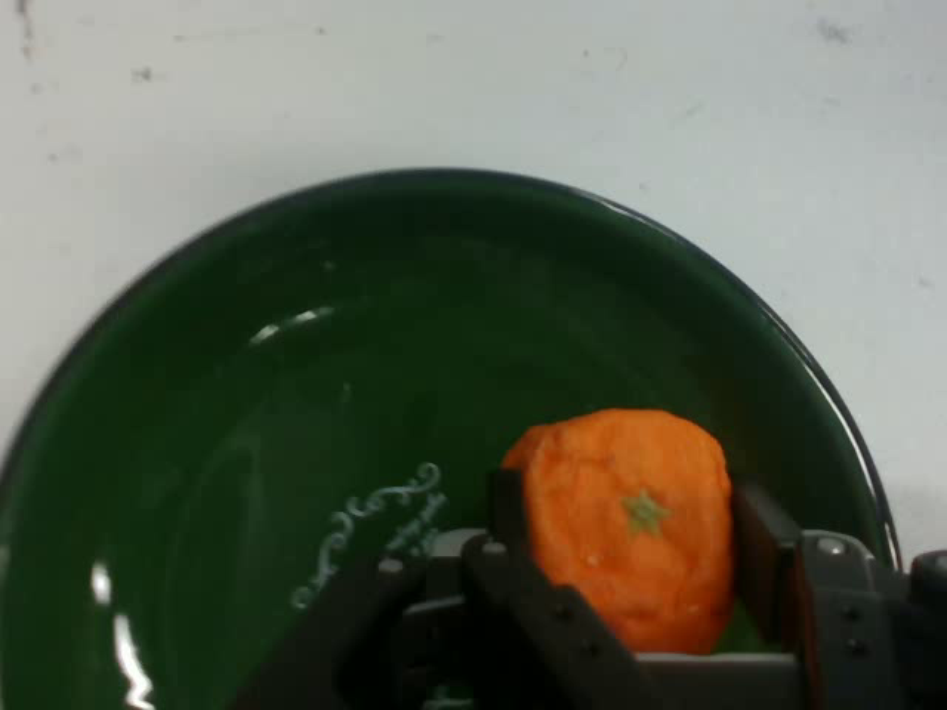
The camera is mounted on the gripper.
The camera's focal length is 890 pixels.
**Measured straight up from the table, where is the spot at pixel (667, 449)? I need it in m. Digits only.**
0.077

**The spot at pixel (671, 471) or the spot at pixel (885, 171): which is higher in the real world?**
spot at pixel (671, 471)

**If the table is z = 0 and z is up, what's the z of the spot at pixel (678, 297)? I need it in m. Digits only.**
0.020

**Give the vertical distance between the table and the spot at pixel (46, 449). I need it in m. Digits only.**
0.030

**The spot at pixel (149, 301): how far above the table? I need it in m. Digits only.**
0.033

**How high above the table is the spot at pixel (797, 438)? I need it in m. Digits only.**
0.019

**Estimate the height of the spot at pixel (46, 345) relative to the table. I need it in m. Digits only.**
0.000

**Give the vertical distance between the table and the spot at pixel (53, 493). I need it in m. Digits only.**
0.026

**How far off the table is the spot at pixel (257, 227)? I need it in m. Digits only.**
0.036

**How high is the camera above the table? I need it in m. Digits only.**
0.248

